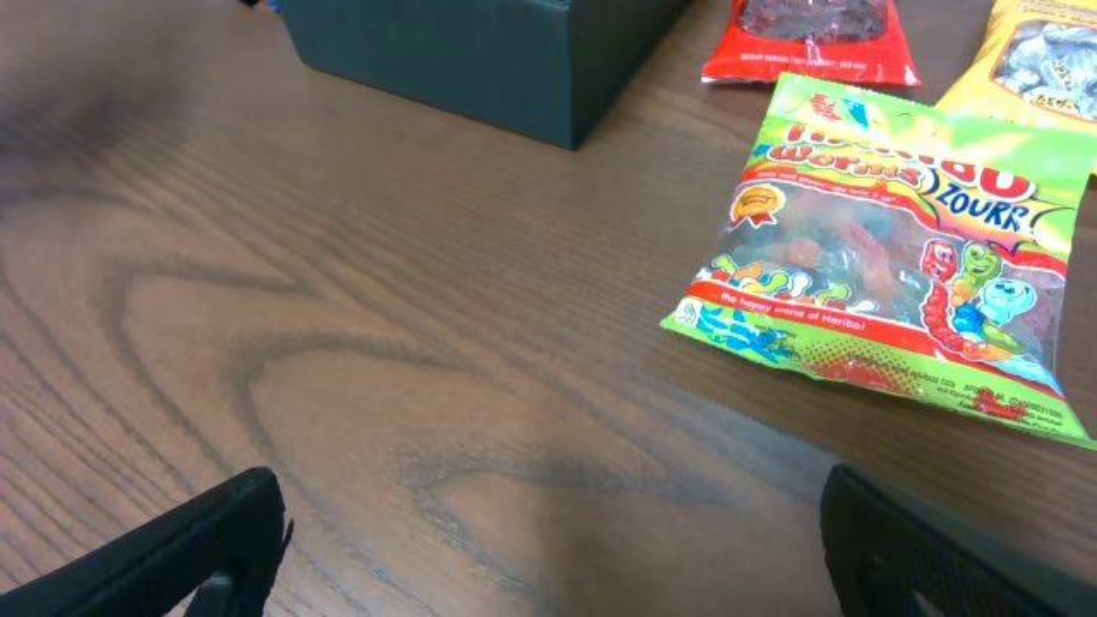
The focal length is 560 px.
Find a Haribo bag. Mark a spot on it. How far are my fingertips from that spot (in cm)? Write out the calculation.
Where the fingertips would meet: pixel (542, 510), depth: about 9.5 cm
Haribo bag: pixel (835, 40), depth: about 30.1 cm
Ahead = object depth - fingertip depth = 30.1 - 9.5 = 20.6 cm
Right of the fingertips: about 16.0 cm
Down from the fingertips: about -18.0 cm
Straight-line distance = sqrt(ahead^2 + right^2 + down^2) = sqrt(20.6^2 + 16.0^2 + (-18.0)^2) = 31.7 cm
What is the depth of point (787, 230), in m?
0.235
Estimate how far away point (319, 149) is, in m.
0.316
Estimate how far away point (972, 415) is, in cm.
19.3
